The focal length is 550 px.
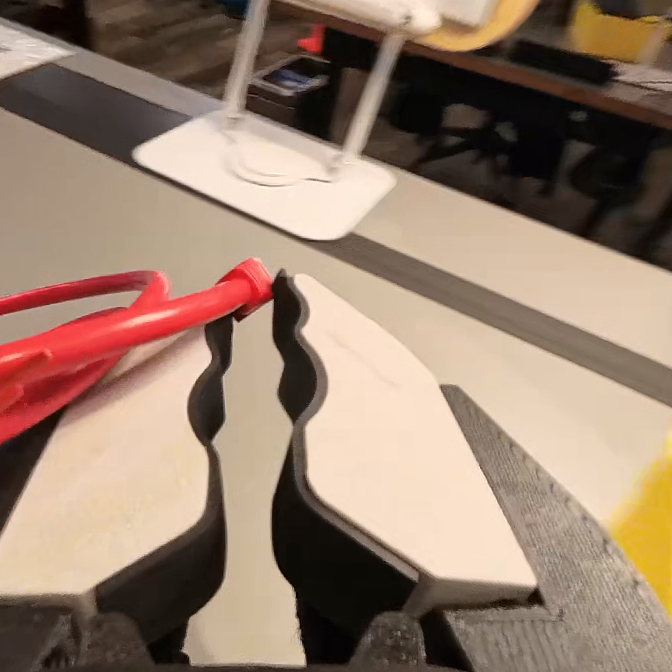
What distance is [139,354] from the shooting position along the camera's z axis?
3.87 inches

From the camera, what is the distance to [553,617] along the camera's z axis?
6.5 centimetres

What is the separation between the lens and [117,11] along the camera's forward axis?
3346 millimetres

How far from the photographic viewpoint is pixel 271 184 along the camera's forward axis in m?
0.524

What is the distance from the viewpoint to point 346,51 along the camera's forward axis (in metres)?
1.706

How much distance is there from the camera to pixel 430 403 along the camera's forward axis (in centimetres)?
9.5

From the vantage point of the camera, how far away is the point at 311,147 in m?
0.599

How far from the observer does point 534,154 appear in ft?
7.091

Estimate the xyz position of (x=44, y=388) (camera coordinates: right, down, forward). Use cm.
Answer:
(-4.6, 0.8, 8.0)

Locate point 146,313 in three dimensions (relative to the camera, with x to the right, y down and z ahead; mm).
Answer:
(-34, -4, 91)

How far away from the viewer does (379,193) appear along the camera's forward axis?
0.562 m
